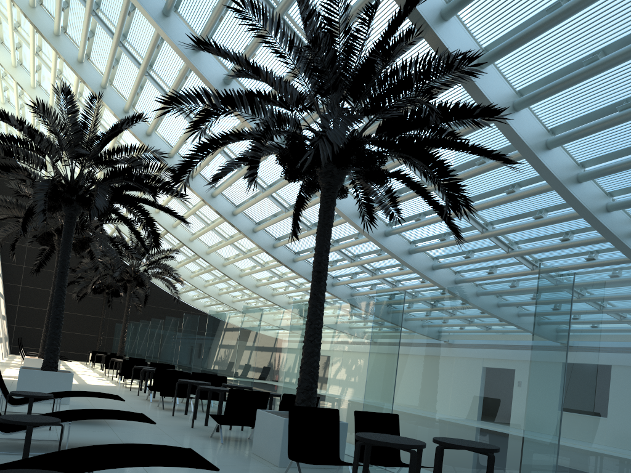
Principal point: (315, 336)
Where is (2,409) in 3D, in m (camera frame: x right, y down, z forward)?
(-5.44, 1.27, 9.33)

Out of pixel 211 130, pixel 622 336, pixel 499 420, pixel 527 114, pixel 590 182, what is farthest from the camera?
pixel 211 130

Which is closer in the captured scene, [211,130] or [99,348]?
[211,130]

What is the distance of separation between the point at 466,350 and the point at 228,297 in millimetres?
26385

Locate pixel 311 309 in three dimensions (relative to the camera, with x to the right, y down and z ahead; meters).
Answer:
(-0.06, -0.40, 7.93)

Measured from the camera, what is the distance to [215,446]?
8.11 meters

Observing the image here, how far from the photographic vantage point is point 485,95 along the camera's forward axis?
8755mm

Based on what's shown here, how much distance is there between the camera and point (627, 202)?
9834 mm

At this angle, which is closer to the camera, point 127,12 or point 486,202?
point 486,202

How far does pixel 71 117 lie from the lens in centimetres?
1071

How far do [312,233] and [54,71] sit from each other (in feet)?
36.5

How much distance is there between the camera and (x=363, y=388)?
8.67m

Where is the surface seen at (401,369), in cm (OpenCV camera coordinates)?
(126, 48, 786)

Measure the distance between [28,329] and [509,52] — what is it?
3247 cm

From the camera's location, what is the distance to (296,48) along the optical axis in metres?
7.06

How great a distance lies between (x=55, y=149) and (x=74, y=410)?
7.35 m

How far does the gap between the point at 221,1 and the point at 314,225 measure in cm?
774

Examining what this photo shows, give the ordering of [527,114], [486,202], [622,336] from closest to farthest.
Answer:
[622,336] → [527,114] → [486,202]

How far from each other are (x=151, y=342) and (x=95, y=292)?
11.2 m

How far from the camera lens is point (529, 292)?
19.7 ft

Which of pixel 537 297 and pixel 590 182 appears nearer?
pixel 537 297

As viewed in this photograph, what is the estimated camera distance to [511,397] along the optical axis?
6015 mm

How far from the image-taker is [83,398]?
12711 mm
